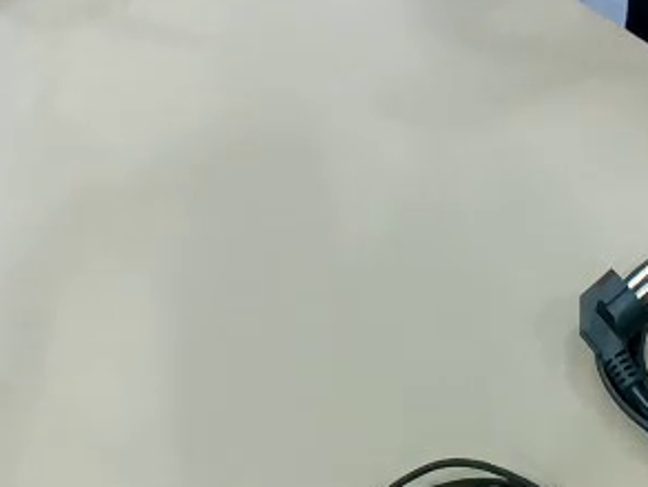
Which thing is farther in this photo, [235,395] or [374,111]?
[374,111]

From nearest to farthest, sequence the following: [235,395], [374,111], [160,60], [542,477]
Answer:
[542,477]
[235,395]
[374,111]
[160,60]

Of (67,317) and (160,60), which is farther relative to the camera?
(160,60)

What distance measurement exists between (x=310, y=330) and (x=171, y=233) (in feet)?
0.42

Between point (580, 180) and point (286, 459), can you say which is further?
point (580, 180)

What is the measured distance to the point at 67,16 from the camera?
700 mm

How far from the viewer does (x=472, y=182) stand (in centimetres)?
50.0

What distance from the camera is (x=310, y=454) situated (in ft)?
1.42

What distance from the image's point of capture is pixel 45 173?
0.60 m

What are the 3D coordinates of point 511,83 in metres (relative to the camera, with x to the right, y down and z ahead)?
(0.126, -0.113, 0.536)

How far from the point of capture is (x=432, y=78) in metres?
0.55

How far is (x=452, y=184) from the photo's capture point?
1.646 ft

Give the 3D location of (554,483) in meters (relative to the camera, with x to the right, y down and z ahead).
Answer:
(0.119, 0.124, 0.390)

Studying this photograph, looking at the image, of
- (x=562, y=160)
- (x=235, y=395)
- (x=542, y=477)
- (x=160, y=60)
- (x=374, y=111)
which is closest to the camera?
(x=542, y=477)

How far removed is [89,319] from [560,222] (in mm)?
308

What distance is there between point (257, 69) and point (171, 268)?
17.3 centimetres

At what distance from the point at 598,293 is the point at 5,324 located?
393 millimetres

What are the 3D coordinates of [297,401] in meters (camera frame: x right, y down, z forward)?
(-0.016, 0.089, 0.450)

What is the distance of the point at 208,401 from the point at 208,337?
4.2 cm

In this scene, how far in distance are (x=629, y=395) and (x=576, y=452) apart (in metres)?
0.04

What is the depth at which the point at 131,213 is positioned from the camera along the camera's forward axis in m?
0.55

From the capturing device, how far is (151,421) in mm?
466

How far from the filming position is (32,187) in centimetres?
59.4
